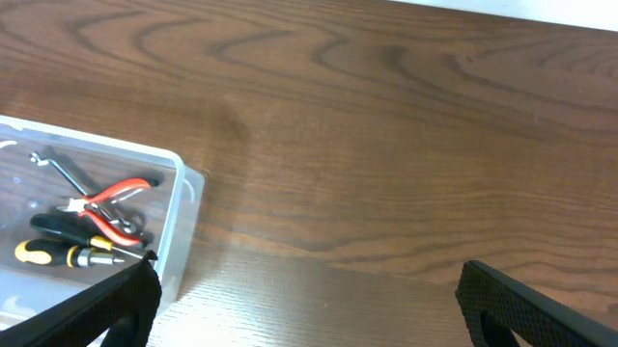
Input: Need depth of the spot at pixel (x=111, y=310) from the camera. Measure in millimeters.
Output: I'd estimate 73 millimeters.
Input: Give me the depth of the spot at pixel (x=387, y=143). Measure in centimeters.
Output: Somewhere near 38.9 centimeters.
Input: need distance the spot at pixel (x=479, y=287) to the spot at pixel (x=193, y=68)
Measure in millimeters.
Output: It's about 415 millimeters.
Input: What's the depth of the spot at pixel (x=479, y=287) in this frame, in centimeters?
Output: Its depth is about 8.4 centimeters.
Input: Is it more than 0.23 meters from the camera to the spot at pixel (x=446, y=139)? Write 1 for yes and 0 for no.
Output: 1
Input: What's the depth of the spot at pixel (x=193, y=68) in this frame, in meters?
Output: Approximately 0.411 meters.
